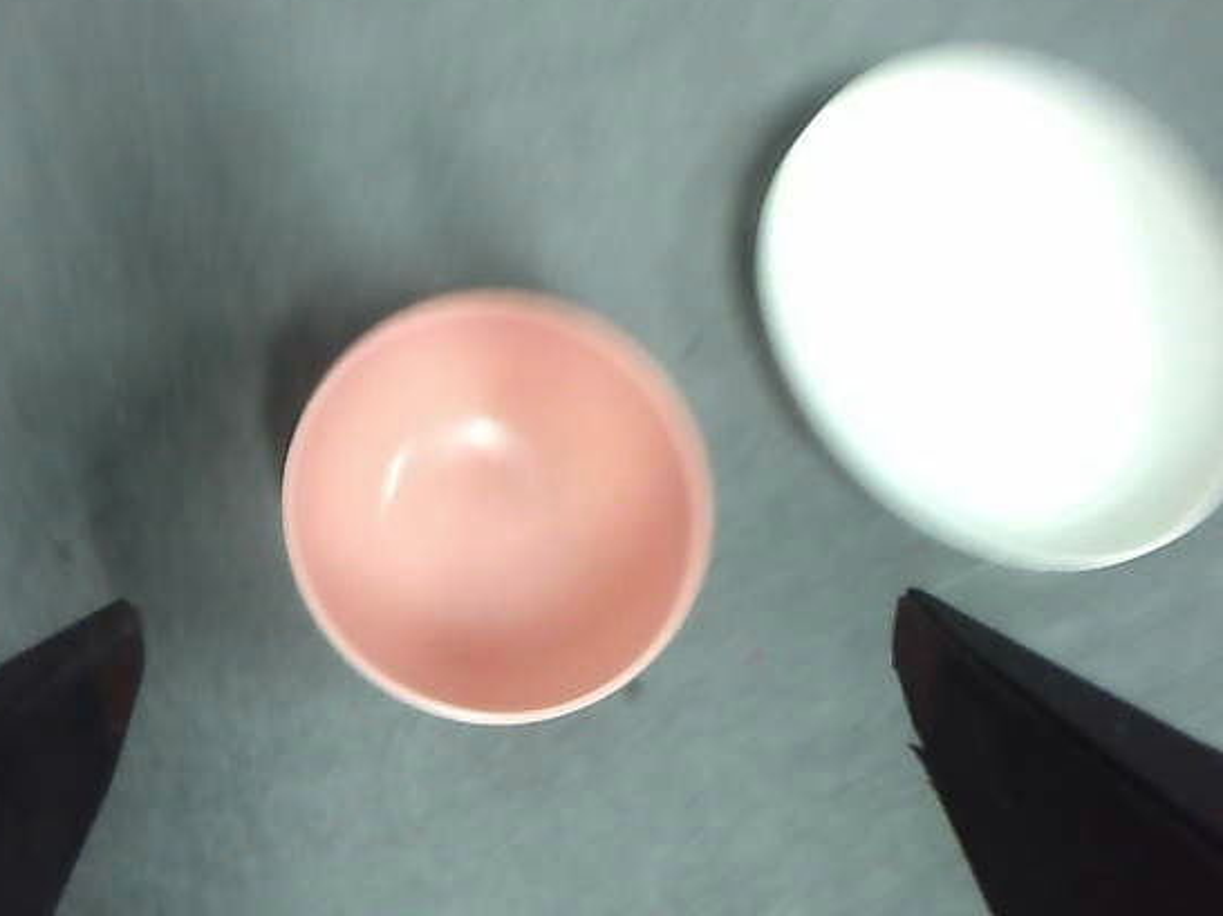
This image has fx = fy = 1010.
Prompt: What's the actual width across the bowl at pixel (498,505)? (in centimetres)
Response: 12.3

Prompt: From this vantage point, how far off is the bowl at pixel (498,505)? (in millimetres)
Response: 343

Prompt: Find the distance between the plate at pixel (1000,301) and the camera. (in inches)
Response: 15.8

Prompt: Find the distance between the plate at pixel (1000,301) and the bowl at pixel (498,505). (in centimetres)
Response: 21.7

